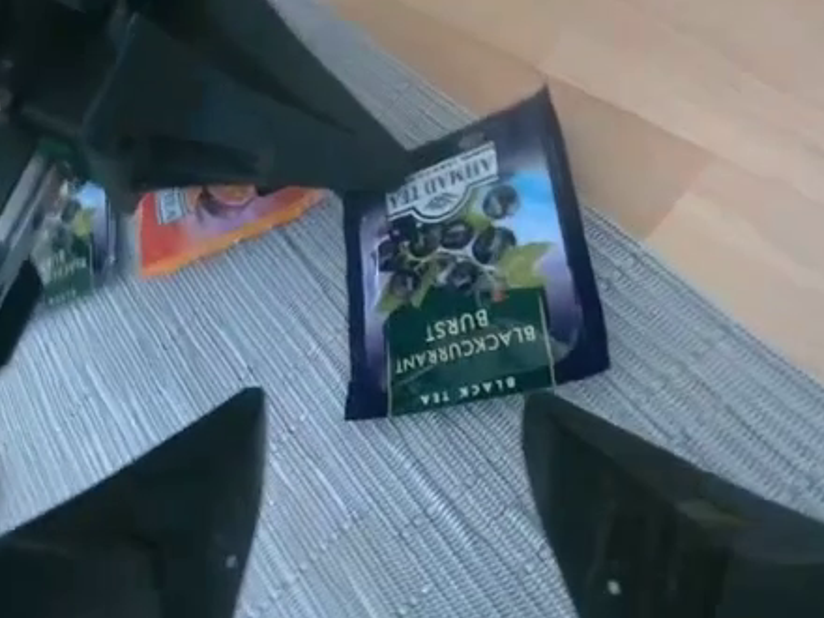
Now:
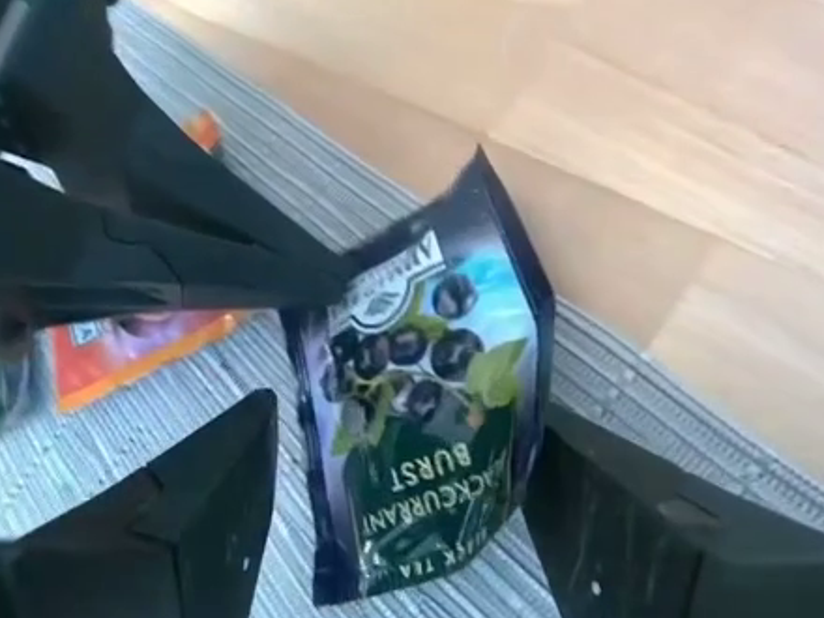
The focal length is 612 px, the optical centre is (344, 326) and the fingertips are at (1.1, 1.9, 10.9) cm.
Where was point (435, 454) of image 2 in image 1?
[462, 316]
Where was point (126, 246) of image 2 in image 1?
[244, 114]
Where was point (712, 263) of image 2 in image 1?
[705, 174]
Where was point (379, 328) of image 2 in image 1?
[435, 219]
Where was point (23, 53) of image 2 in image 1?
out of view
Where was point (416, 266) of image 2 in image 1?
[476, 176]
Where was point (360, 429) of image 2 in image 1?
[405, 294]
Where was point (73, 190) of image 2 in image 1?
[205, 61]
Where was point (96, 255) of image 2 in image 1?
[221, 119]
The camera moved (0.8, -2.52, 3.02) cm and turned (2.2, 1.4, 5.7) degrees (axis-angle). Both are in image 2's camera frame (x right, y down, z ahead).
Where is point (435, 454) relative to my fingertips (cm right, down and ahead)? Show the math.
In image 1: (462, 316)
Lens distortion: small
Without the rotation = (462, 316) rotated by (-2.2, -1.4, -5.7) degrees = (446, 329)
Shift in y = 329 - 454 = -125 px
Pixels from centre = 329 - 326 = 3 px
Depth = (focal length × move down - pixels from centre × move ahead) / shift = (612 × (-2.52) - 3 × 3.02) / (-125) = (-1542.24 - 9.06) / (-125) = -1551.3 / (-125) = 12.4 cm
Right of the camera = (x - centre x) × depth / focal length = (435 - 344) × 12.4 / 612 = 1.8 cm
Down from the camera = (y - centre y) × depth / focal length = (454 - 326) × 12.4 / 612 = 2.6 cm
From the fingertips = (right, down, depth) - fingertips = (1.8, 2.6, 12.4) - (1.1, 1.9, 10.9) = (0.7, 0.7, 1.5) cm
Would the fingertips close on that exact spot? maybe
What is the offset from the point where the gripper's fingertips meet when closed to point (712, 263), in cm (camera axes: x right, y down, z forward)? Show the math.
In image 1: (705, 174)
Lens distortion: small
Without the rotation = (705, 174) rotated by (-2.2, -1.4, -5.7) degrees = (667, 167)
Shift in y = 167 - 263 = -96 px
Pixels from centre = 167 - 326 = -159 px
Depth = (focal length × move down - pixels from centre × move ahead) / shift = (612 × (-2.52) - (-159) × 3.02) / (-96) = (-1542.24 - (-480.18)) / (-96) = -1062.06 / (-96) = 11.1 cm
Right of the camera = (x - centre x) × depth / focal length = (712 - 344) × 11.1 / 612 = 6.7 cm
Down from the camera = (y - centre y) × depth / focal length = (263 - 326) × 11.1 / 612 = -1.1 cm
From the fingertips = (right, down, depth) - fingertips = (6.7, -1.1, 11.1) - (1.1, 1.9, 10.9) = (5.6, -3.0, 0.2) cm
Would the fingertips close on that exact spot? no
